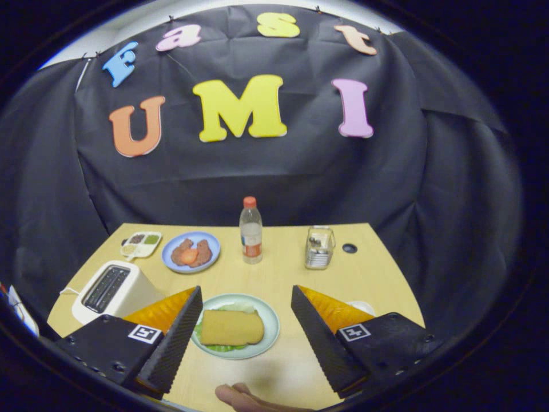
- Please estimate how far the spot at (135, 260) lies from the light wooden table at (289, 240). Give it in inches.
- Around 22.8 inches, point to point.
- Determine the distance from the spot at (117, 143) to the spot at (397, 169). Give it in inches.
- It's about 53.6 inches.
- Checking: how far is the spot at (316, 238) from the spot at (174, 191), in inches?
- Approximately 26.0 inches.
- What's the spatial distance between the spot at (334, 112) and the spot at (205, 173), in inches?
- Roughly 24.5 inches.
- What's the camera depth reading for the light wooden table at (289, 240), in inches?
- 25.6 inches.
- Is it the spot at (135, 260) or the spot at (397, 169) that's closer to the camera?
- The spot at (135, 260), I think.
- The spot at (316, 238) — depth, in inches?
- It's 20.5 inches away.
